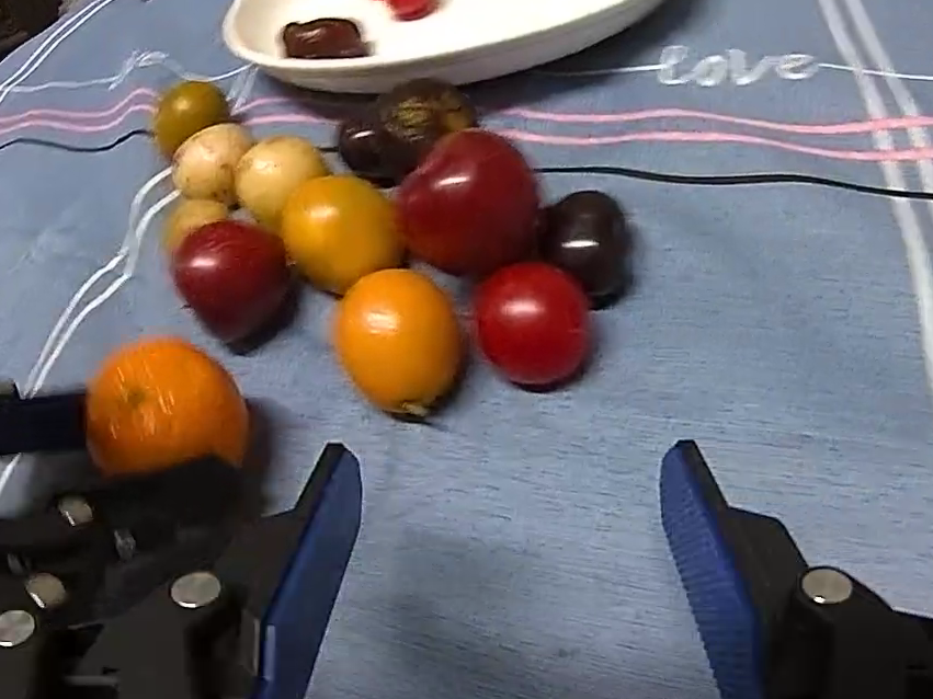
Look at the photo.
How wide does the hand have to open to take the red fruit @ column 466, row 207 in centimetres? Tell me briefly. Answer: The real width of the red fruit @ column 466, row 207 is roughly 3.8 cm.
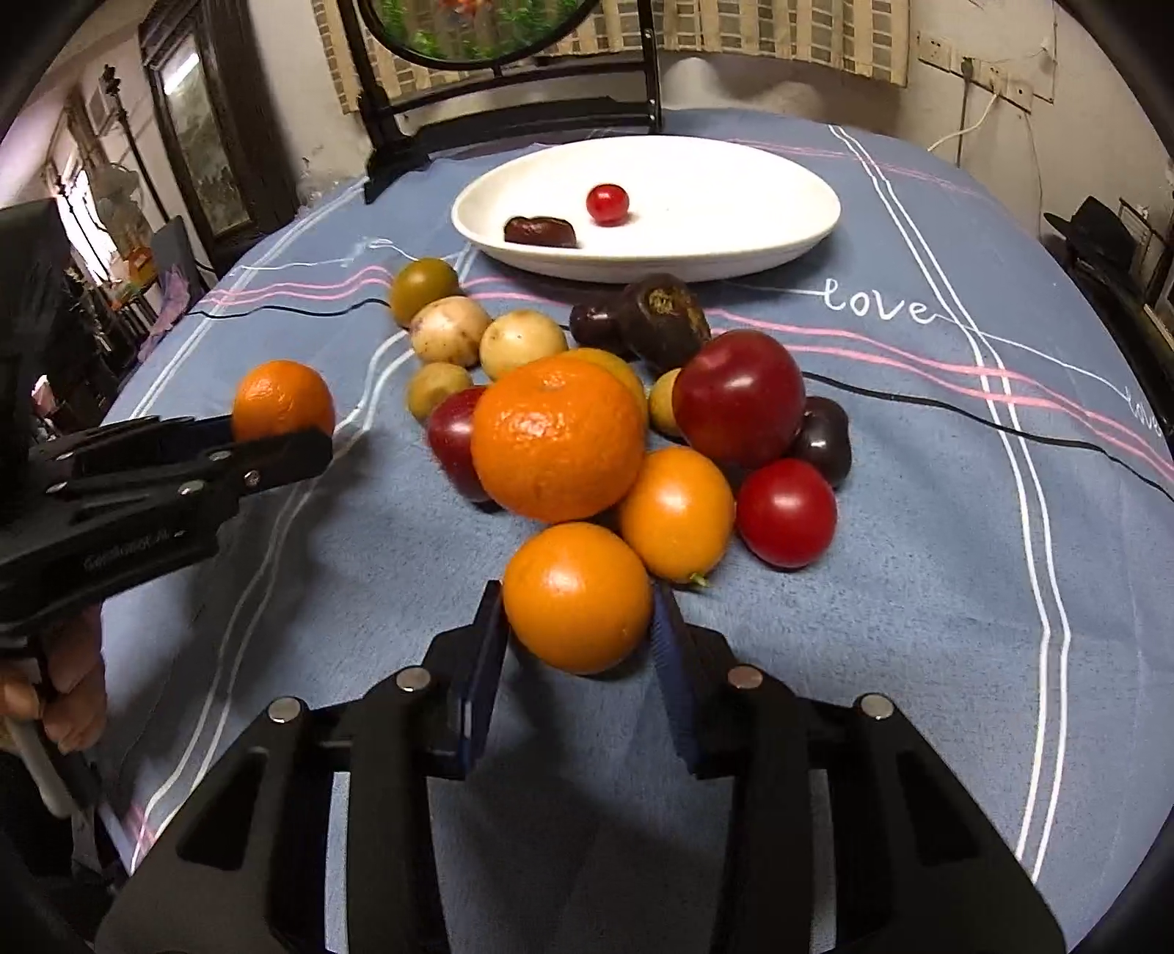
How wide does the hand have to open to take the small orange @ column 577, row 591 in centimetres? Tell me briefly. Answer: The real width of the small orange @ column 577, row 591 is roughly 3.8 cm.
